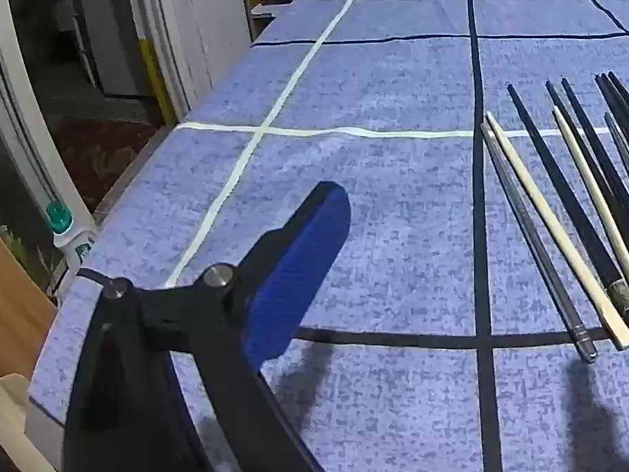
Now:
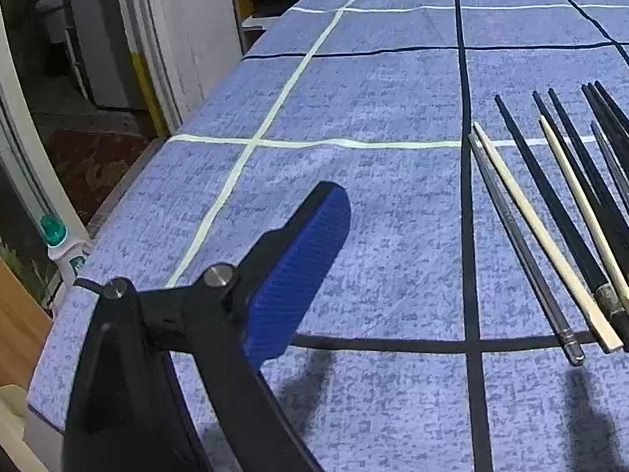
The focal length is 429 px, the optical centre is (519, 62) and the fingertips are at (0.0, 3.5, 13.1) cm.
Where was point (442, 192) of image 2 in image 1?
[453, 183]
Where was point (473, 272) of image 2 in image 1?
[484, 266]
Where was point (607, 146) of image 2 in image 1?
[621, 138]
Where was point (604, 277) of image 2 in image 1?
[618, 272]
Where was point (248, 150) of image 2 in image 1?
[256, 138]
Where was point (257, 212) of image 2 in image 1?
[264, 201]
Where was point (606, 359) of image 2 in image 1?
[619, 357]
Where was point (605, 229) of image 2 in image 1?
[619, 223]
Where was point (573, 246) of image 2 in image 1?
[587, 240]
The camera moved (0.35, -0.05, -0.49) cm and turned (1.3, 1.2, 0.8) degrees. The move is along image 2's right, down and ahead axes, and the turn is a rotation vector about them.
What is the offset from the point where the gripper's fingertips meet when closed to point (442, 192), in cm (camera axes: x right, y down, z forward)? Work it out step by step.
Match in image 1: (453, 183)
Lens distortion: small
With the camera's turn undone = (453, 183) rotated by (-1.3, -1.2, -0.8) degrees = (445, 195)
Shift in x = 445 − 442 = 3 px, too small to triangulate
Depth ≈ 24.7 cm
Right of the camera ≈ -4.7 cm
Down from the camera ≈ 7.8 cm
Offset = (right, down, depth) − fingertips = (-4.7, 7.8, 24.7) − (0.0, 3.5, 13.1) = (-4.7, 4.3, 11.6) cm
Between the fingers? no
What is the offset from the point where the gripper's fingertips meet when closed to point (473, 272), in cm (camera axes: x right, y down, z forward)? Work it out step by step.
Match in image 1: (484, 266)
Lens distortion: too large to triangulate
Depth ≈ 19.3 cm
Right of the camera ≈ -2.3 cm
Down from the camera ≈ 10.4 cm
Offset = (right, down, depth) − fingertips = (-2.3, 10.4, 19.3) − (0.0, 3.5, 13.1) = (-2.3, 6.9, 6.2) cm
Between the fingers? no
